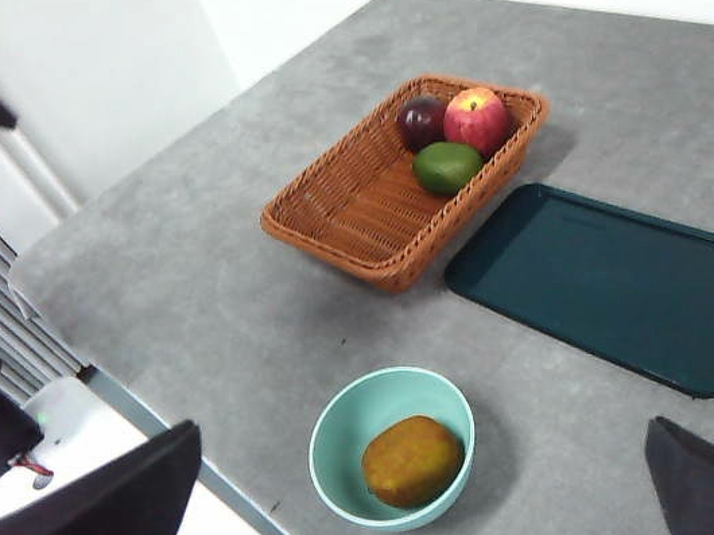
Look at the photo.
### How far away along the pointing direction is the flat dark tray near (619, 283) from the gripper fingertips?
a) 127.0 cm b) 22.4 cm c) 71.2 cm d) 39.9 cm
d

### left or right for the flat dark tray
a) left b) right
b

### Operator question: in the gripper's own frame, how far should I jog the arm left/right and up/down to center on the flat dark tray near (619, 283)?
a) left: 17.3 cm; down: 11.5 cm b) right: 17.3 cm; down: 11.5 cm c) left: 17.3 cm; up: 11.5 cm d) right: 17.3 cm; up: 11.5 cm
b

